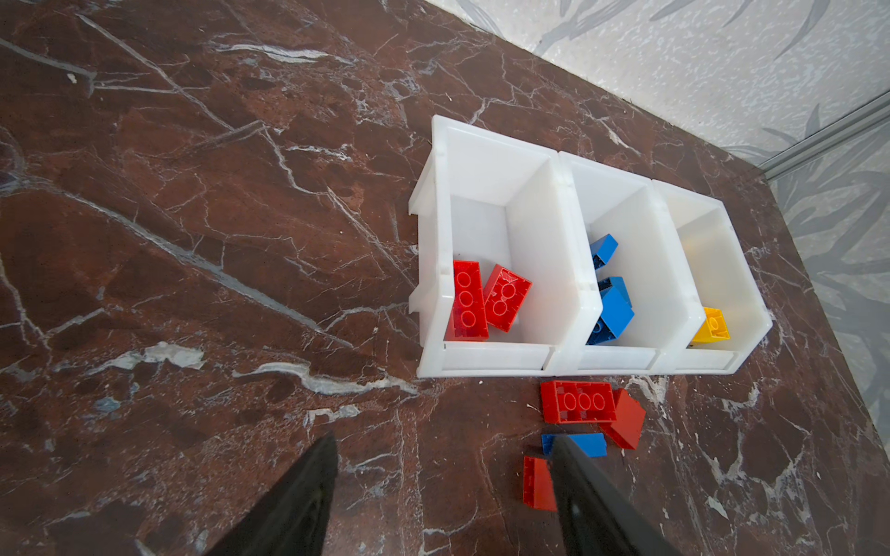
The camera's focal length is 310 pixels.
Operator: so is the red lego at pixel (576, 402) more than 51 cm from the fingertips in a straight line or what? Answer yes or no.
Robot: no
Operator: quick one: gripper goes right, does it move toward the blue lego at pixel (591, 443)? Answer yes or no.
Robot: yes
